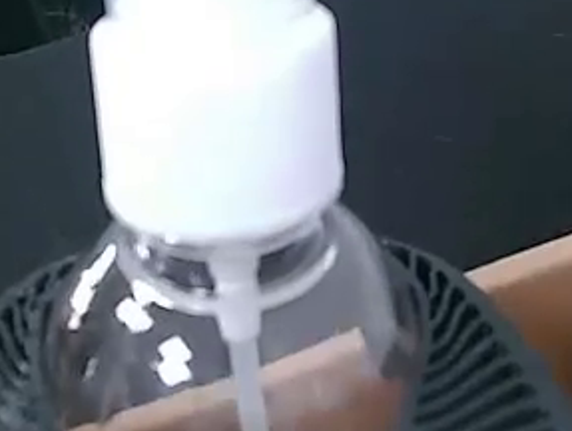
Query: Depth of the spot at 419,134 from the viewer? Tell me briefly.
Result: Roughly 251 millimeters from the viewpoint.
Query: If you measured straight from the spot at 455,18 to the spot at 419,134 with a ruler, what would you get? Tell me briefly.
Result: The distance is about 52 millimeters.
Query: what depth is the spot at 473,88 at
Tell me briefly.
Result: Estimated at 258 millimeters.
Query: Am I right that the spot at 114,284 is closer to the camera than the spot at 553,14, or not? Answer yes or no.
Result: Yes.
